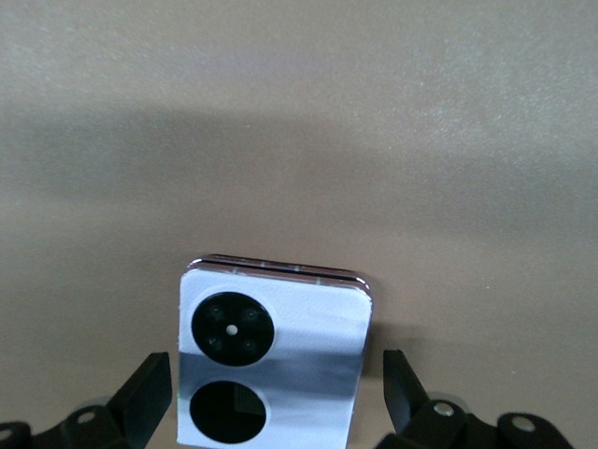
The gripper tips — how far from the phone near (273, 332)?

Approximately 1.4 in.

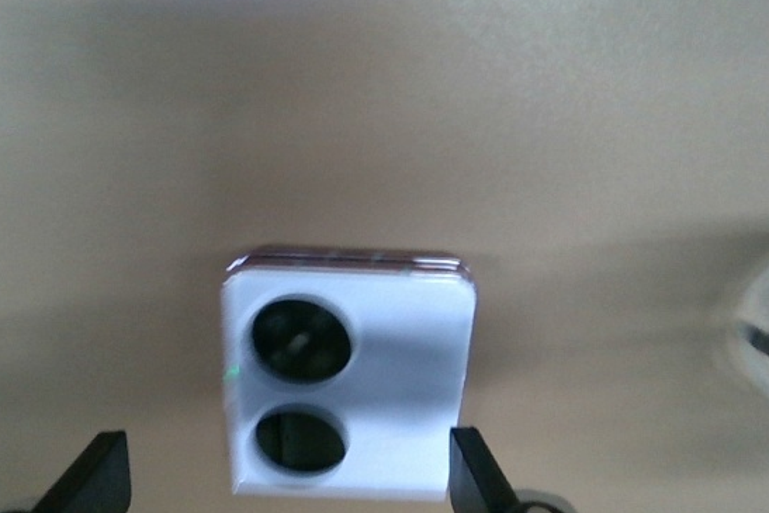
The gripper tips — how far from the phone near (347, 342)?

Approximately 1.3 in.

